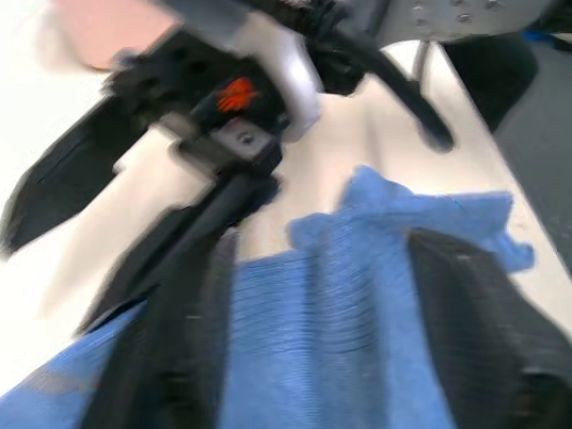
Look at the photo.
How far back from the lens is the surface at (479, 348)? 6.6 cm
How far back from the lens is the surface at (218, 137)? 13.3 cm
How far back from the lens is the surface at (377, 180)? 24.0 cm
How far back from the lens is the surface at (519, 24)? 18.1 cm
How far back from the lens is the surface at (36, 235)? 14.0 cm
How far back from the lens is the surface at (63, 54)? 36.7 cm
